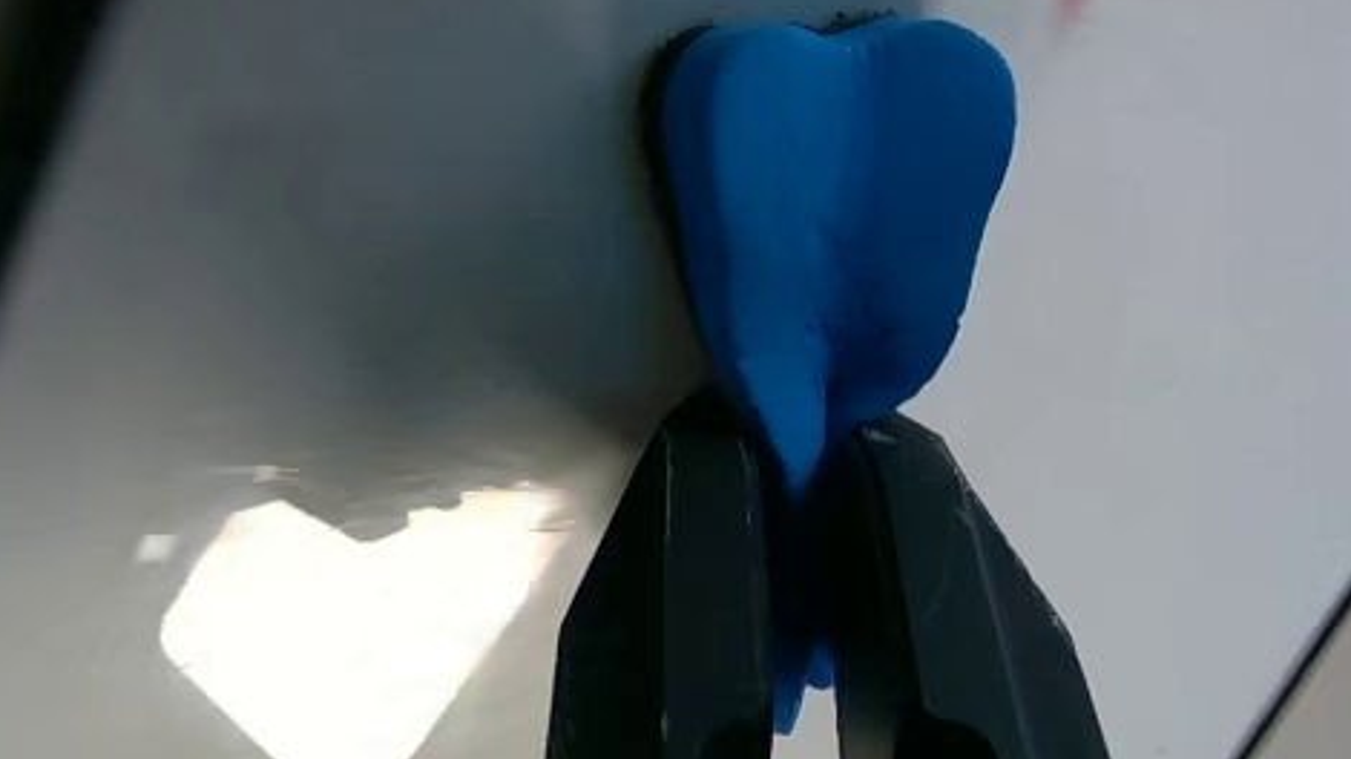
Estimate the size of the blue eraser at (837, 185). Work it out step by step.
Physical span ≈ 3.9 cm
Edges: (827, 28), (854, 426)
Span in pixels = √((854 - 827)² + (426 - 28)²) = 399 px
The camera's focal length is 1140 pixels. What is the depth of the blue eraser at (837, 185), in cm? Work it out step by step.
Distance from the camera = focal length × physical span / span in pixels = 1140 × 3.9 / 399 = 11.1 cm
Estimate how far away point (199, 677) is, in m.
0.124
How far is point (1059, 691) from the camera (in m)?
0.084
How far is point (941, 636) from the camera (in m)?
0.087
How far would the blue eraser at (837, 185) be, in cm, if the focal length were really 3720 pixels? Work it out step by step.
Distance from the camera = focal length × physical span / span in pixels = 3720 × 3.9 / 399 = 36.4 cm
